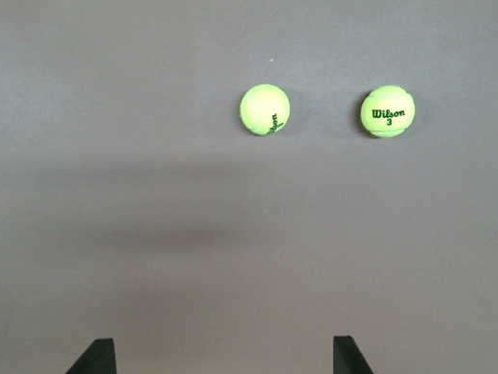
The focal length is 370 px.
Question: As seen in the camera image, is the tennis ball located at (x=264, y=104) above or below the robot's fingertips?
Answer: above

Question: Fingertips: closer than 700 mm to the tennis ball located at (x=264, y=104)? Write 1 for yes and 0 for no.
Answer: 1

